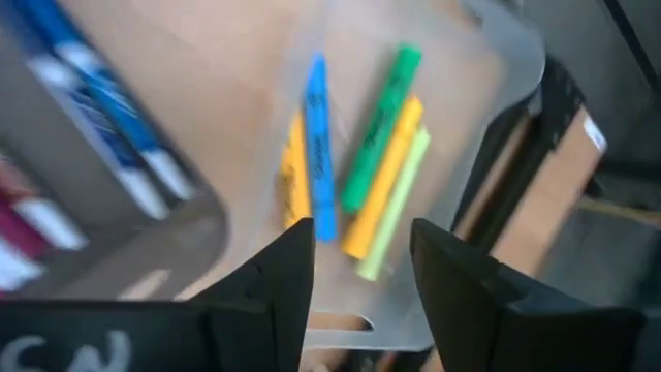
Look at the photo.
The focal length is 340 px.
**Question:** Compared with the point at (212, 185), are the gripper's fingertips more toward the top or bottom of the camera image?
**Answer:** bottom

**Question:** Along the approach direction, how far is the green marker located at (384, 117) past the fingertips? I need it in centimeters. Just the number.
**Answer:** 13.6

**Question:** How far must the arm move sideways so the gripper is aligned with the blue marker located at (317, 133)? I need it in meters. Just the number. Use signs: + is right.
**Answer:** -0.018

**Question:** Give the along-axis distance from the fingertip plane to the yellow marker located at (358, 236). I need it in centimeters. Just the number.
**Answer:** 11.5

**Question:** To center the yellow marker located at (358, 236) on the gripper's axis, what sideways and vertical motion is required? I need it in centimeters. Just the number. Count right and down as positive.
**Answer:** (+1.0, +6.1)

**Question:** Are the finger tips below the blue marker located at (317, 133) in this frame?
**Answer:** yes

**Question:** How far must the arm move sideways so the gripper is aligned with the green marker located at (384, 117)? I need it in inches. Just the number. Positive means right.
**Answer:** +1.1

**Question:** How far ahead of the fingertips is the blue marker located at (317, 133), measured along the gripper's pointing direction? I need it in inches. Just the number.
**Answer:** 4.3

